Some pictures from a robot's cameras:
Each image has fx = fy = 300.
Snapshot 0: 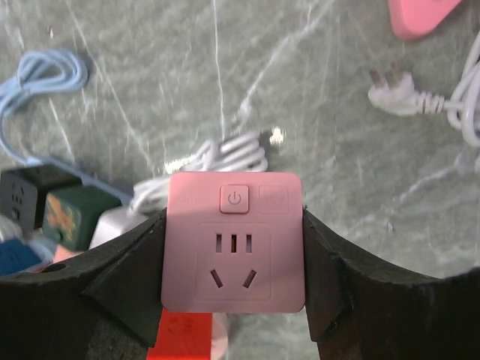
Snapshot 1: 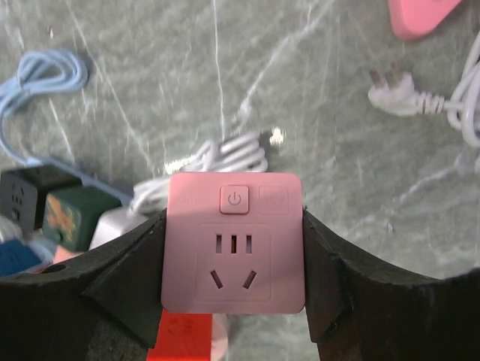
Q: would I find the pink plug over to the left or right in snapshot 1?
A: Right
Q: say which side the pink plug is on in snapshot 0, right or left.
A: Right
